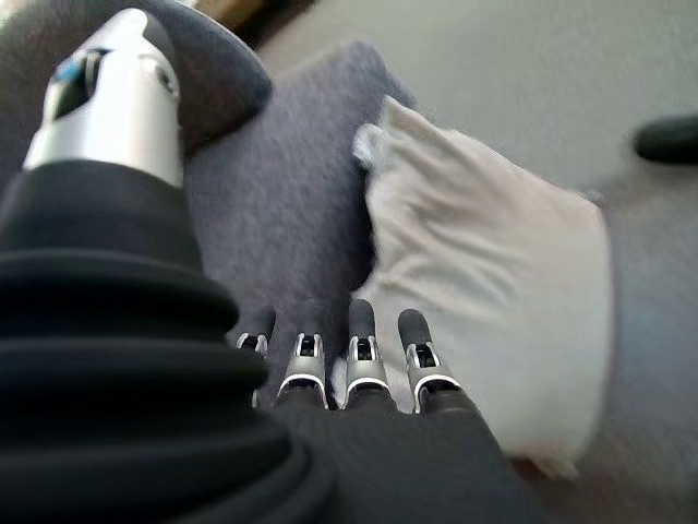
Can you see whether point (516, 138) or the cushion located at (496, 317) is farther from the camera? Point (516, 138).
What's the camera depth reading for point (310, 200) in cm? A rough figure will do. 40 centimeters.
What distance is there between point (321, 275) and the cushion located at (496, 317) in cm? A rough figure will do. 18 centimeters.
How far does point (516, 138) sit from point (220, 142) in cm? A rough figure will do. 54 centimeters.
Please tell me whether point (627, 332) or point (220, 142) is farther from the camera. Point (220, 142).
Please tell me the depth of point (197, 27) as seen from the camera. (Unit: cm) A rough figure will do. 48 centimeters.
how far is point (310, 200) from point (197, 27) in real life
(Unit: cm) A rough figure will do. 30 centimeters.
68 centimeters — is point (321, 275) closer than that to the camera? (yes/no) Yes.
